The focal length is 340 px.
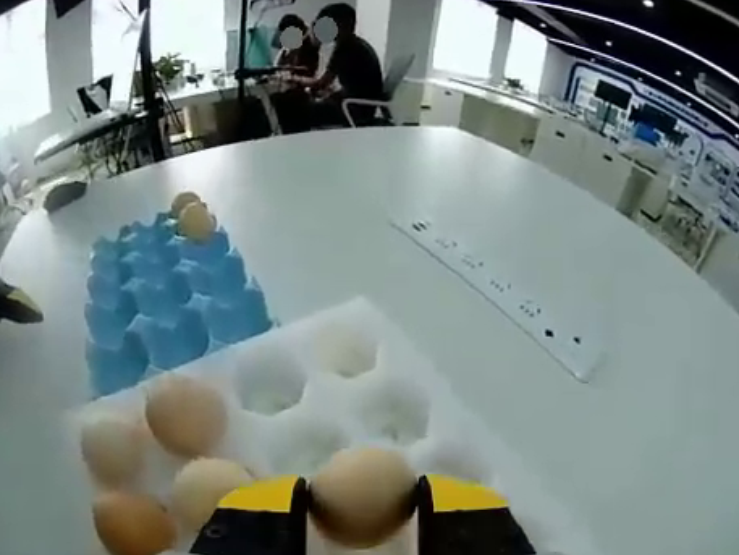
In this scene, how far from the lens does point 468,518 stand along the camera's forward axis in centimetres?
6.8

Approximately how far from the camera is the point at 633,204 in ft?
6.904

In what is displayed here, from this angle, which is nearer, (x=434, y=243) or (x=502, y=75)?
(x=434, y=243)

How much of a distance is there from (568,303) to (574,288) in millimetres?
39

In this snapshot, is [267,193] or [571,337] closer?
[571,337]

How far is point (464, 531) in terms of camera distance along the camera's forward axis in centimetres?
6.3

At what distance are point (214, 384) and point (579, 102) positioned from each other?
6914 mm

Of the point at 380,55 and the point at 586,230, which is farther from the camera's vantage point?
the point at 380,55

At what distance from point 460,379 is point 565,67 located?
25.045 feet

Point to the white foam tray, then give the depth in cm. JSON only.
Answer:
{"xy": [485, 452], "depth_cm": 16.3}

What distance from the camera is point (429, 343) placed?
0.875 ft

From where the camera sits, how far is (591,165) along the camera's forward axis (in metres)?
1.948

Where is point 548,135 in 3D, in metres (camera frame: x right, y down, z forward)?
(1.339, -1.109, 2.158)

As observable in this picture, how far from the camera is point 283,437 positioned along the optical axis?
15.8cm

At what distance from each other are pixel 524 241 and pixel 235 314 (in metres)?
0.372

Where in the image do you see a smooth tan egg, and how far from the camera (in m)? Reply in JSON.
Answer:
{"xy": [361, 494], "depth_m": 0.087}

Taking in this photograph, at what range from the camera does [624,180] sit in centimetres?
178.1

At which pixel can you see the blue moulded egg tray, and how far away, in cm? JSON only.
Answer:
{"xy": [170, 306], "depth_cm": 22.9}

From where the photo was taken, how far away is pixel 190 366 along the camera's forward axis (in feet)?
0.598

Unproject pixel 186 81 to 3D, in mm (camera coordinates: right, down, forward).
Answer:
(-1577, -1796, 2345)
